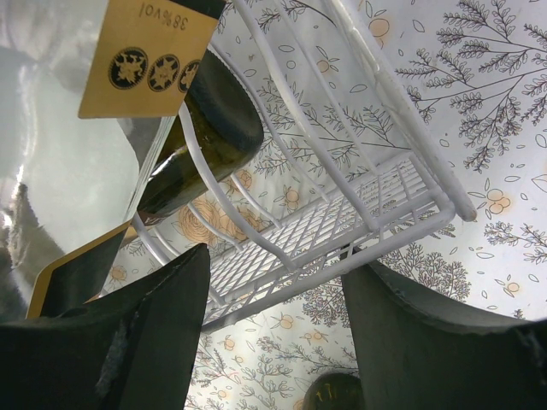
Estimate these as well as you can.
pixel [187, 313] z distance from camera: 11 centimetres
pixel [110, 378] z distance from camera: 6 centimetres
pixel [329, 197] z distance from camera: 26 centimetres
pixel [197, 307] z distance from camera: 13 centimetres
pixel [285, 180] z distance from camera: 26 centimetres
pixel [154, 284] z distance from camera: 10 centimetres
